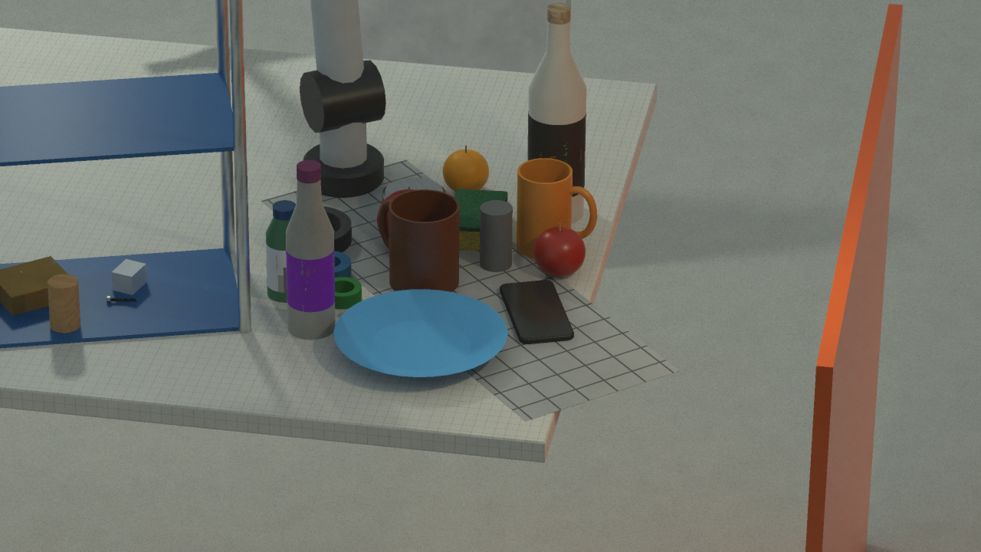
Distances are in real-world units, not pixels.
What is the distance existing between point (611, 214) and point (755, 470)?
0.960 metres

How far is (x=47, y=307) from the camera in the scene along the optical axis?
478.1 cm

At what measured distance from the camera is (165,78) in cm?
477.7

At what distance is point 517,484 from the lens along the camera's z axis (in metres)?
5.821

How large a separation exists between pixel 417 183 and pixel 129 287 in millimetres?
440

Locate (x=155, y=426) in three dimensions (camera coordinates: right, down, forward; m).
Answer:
(-0.530, 0.238, 5.961)

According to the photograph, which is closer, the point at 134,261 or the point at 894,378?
the point at 134,261

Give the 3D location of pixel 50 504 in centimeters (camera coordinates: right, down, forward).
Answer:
(-67.3, 35.0, 576.2)

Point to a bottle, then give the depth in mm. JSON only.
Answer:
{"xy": [310, 260], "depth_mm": 4669}

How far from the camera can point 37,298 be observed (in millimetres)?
4768

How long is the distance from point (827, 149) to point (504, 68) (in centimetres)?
82.9

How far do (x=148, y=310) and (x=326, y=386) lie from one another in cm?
29.0

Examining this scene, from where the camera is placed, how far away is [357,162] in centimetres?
505.6

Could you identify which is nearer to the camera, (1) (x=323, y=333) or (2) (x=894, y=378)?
(1) (x=323, y=333)

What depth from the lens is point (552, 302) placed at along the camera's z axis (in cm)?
479.5

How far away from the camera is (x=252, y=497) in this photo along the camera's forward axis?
578.3cm

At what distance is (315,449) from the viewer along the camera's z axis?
5905mm

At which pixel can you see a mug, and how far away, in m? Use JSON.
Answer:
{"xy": [422, 240], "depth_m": 4.775}

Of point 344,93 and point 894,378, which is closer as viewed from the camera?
point 344,93
